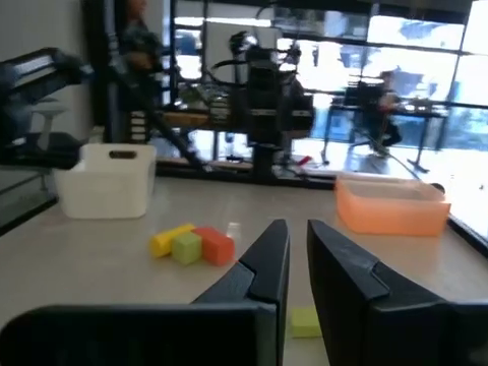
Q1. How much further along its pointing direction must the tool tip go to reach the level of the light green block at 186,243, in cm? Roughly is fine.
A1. 27

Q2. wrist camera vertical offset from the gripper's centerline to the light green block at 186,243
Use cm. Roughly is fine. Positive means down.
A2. 17

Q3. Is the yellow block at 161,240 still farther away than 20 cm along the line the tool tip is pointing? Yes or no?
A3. Yes

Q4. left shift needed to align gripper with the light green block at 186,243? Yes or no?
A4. Yes

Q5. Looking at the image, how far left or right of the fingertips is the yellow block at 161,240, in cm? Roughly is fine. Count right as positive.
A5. -16

